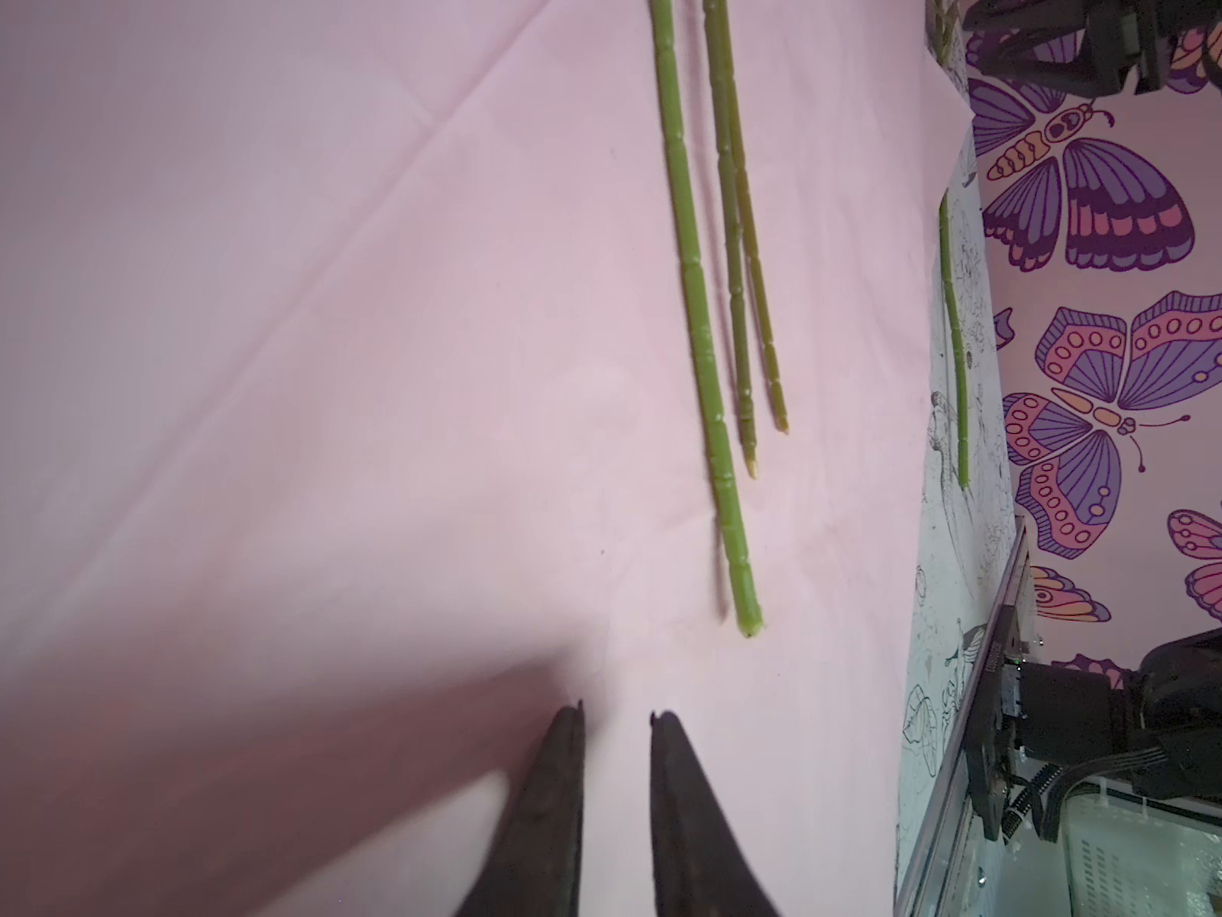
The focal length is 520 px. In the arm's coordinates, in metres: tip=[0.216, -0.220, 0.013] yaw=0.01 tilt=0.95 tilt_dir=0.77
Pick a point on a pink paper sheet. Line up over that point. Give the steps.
Pink paper sheet: pixel (314, 517)
Spot straight below the gripper: (585, 736)
Error right in the picture ≈ -0.050 m
Error up in the picture ≈ 0.038 m
Picture right, in the arm's axes = (cos(yaw), sin(yaw)) = (cos(0.01), sin(0.01)) = (1.000, 0.010)
Picture up, in the arm's axes = (-sin(yaw), cos(yaw)) = (-0.010, 1.000)
Move = error right × picture right + error up × picture up = -0.050 × (1.000, 0.010) + 0.038 × (-0.010, 1.000) = (-0.050, 0.037) m
Target = tip + move = (0.216, -0.220) + (-0.050, 0.037) = (0.166, -0.183) m
Length of the move = √((-0.050)² + 0.037²) = 0.062 m
Lined up before moving (within 0.02 m)? 0.062 ≥ 0.02, so no
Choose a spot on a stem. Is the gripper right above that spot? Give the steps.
Stem: pixel (696, 294)
Spot straight below the gripper: (585, 736)
Error right in the picture ≈ 0.030 m
Error up in the picture ≈ 0.090 m
Picture right, in the arm's axes = (cos(yaw), sin(yaw)) = (cos(0.01), sin(0.01)) = (1.000, 0.010)
Picture up, in the arm's axes = (-sin(yaw), cos(yaw)) = (-0.010, 1.000)
Move = error right × picture right + error up × picture up = 0.030 × (1.000, 0.010) + 0.090 × (-0.010, 1.000) = (0.029, 0.090) m
Target = tip + move = (0.216, -0.220) + (0.029, 0.090) = (0.245, -0.130) m
Length of the move = √(0.029² + 0.090²) = 0.095 m
Lined up (within 0.02 m)? 0.095 ≥ 0.02, so no
